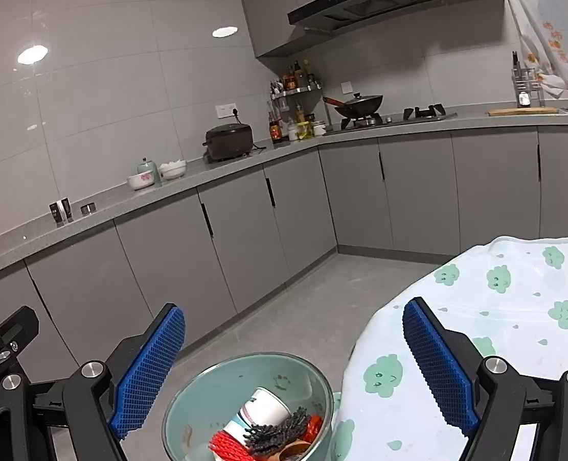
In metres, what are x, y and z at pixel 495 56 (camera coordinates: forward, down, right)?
(1.327, -1.004, 1.227)

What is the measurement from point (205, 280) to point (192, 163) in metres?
0.785

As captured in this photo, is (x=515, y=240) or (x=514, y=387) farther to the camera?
(x=515, y=240)

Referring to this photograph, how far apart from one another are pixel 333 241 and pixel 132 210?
4.179 feet

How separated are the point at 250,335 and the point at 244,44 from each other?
6.507 feet

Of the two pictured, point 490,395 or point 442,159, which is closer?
point 490,395

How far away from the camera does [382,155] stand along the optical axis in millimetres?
1567

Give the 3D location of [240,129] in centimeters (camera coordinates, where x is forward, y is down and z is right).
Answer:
(166.6, -55.4, -24.3)

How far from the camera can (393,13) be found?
160.4 centimetres

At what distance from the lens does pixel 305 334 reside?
139.5 cm

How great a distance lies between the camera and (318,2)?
1.465m

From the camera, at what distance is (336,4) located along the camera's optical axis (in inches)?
55.69

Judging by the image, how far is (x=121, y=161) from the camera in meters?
1.564

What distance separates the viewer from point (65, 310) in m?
0.939

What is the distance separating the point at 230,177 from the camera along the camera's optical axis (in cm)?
143.0

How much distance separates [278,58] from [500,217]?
1994mm

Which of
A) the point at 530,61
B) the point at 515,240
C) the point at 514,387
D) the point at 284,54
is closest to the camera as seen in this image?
the point at 514,387

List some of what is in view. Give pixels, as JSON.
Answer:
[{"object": "white cloud-print cloth", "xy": [550, 344]}]
